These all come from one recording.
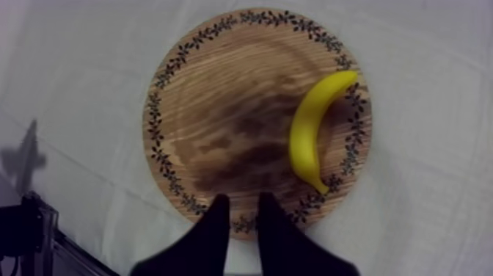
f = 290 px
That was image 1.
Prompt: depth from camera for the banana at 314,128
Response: about 315 mm

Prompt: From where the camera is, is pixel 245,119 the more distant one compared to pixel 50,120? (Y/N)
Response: N

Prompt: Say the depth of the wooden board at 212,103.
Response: about 373 mm

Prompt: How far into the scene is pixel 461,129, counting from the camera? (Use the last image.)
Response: about 309 mm

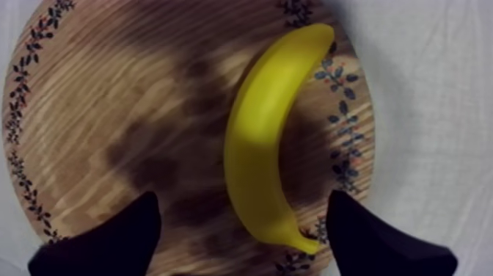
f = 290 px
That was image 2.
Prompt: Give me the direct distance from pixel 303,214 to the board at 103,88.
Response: about 167 mm

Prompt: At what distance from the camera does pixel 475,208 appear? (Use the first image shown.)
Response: about 295 mm

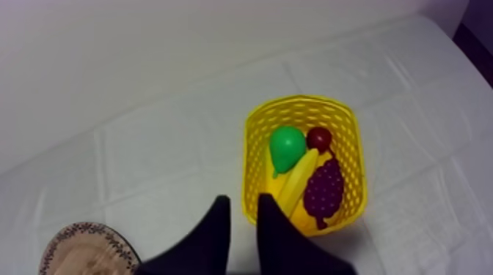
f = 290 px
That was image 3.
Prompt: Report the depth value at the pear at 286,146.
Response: about 460 mm

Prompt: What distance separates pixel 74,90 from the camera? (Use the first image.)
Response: about 428 mm

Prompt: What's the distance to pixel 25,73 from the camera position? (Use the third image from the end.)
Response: about 471 mm

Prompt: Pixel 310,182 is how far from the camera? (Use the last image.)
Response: about 444 mm

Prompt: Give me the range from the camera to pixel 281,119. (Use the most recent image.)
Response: about 490 mm

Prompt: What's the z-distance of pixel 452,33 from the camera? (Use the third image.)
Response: about 743 mm

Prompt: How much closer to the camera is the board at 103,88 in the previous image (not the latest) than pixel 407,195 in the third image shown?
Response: 272 mm

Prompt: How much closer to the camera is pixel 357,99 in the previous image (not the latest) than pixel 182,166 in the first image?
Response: 198 mm

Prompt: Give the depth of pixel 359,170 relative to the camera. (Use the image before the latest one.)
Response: about 182 mm

